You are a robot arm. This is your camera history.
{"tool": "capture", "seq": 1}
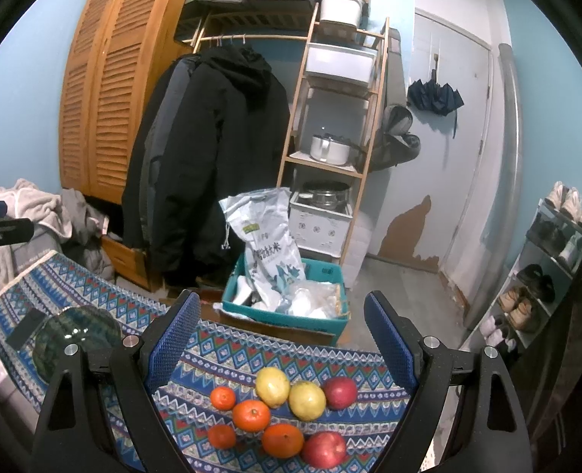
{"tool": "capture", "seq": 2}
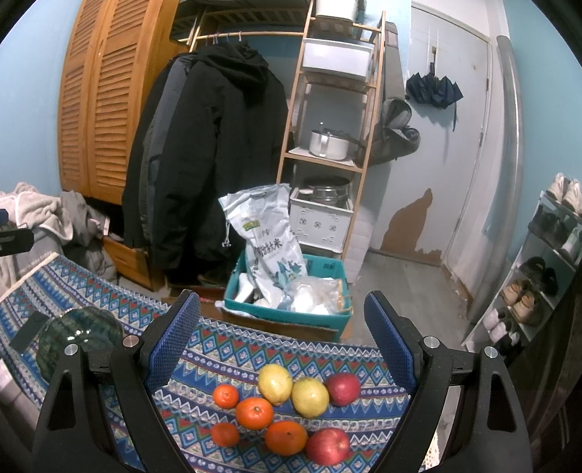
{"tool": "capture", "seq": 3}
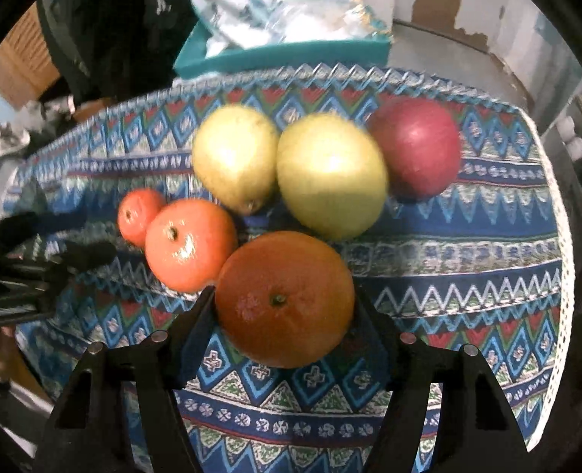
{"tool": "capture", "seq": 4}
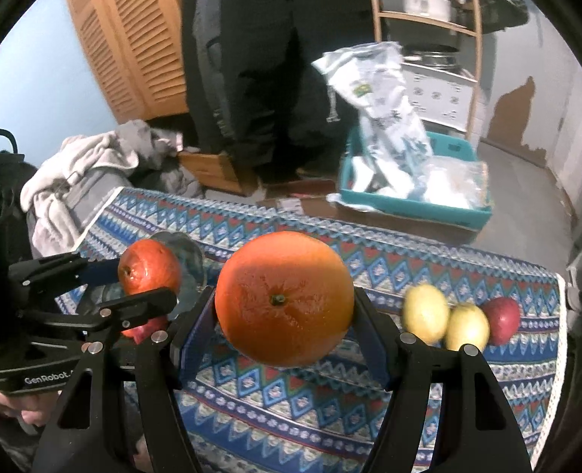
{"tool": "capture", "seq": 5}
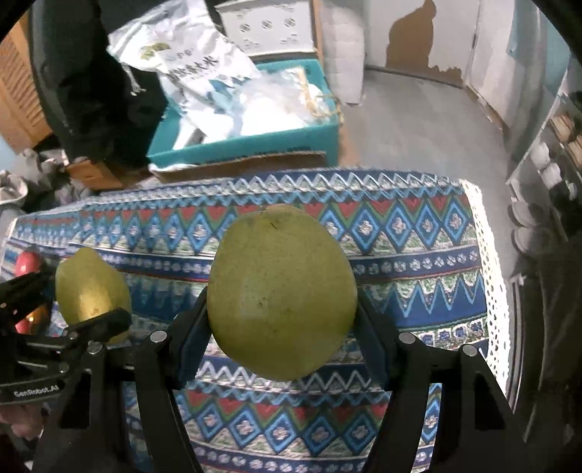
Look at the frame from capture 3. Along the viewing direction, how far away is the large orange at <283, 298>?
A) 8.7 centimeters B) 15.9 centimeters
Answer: A
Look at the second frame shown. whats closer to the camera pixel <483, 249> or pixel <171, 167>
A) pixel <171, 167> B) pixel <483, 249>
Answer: A
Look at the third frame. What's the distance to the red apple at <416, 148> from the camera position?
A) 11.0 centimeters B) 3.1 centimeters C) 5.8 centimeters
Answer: A
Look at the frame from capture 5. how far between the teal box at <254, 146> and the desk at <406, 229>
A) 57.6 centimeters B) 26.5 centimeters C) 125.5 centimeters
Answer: B
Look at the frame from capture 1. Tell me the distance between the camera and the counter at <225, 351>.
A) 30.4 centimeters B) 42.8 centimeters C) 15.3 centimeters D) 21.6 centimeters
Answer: B
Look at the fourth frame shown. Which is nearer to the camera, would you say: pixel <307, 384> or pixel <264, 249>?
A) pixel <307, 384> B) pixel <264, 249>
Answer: B
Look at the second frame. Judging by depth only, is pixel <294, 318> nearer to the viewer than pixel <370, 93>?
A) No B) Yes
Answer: B
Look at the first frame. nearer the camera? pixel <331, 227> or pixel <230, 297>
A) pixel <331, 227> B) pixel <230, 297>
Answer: B
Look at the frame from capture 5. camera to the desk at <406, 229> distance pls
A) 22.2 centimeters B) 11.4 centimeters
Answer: A
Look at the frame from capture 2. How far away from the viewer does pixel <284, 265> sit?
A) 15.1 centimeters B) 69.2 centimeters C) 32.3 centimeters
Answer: B
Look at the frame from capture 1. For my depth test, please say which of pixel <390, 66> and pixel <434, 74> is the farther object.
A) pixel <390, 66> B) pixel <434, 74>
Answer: B
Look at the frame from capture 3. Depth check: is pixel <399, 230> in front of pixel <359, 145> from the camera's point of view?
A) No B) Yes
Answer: A
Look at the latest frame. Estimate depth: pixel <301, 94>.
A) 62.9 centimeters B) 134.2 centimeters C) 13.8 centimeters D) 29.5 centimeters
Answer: D
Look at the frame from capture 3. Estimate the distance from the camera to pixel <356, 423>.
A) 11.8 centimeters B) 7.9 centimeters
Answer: A
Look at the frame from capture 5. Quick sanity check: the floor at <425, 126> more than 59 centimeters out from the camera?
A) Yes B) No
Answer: A
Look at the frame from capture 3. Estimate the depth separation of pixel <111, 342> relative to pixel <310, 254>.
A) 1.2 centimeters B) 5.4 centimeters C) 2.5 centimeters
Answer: B
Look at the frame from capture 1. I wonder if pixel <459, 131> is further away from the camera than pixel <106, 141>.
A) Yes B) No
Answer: A
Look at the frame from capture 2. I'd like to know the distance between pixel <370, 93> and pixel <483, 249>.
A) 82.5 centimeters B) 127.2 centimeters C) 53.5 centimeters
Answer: B
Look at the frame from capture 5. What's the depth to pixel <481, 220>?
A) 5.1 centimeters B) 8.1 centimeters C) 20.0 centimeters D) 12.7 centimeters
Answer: C
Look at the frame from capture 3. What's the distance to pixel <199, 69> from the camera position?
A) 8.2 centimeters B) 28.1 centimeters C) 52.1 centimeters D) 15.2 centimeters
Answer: B
